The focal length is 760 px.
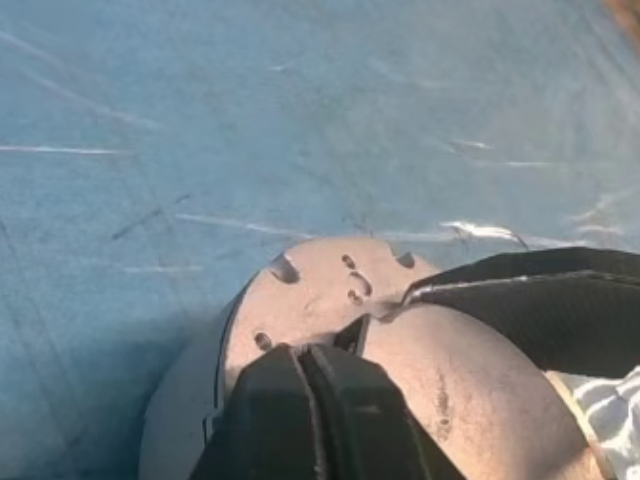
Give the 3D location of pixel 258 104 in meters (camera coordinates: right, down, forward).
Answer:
(-0.018, -0.039, 0.226)

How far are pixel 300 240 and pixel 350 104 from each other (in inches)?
3.09

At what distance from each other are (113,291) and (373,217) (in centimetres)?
10.1

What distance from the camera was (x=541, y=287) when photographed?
0.451ft

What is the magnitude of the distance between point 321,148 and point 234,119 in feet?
0.108

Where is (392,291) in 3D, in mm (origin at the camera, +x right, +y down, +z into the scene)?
(13, 9, 138)

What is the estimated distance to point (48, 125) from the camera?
0.163 m

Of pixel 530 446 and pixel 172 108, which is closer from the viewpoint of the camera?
pixel 530 446

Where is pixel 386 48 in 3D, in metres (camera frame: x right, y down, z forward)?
(0.025, -0.073, 0.307)

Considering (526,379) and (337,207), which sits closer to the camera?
(526,379)

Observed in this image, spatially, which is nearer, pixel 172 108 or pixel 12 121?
pixel 12 121

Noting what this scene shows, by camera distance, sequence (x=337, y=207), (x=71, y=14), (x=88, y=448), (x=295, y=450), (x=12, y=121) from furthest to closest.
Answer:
1. (x=337, y=207)
2. (x=71, y=14)
3. (x=12, y=121)
4. (x=88, y=448)
5. (x=295, y=450)

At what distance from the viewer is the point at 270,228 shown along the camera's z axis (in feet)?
0.634

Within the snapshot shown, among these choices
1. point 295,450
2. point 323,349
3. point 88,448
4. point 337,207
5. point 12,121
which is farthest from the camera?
point 337,207

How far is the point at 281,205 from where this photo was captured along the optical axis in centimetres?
20.3

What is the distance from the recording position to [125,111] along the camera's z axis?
0.183m

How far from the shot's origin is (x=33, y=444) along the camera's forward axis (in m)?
0.117

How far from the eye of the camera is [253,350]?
0.371 ft

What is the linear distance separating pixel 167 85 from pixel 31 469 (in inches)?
4.60

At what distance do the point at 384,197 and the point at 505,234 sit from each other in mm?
61

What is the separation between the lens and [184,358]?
12.7 centimetres

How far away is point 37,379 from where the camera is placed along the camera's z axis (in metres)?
0.124

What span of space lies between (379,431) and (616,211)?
1.028 ft
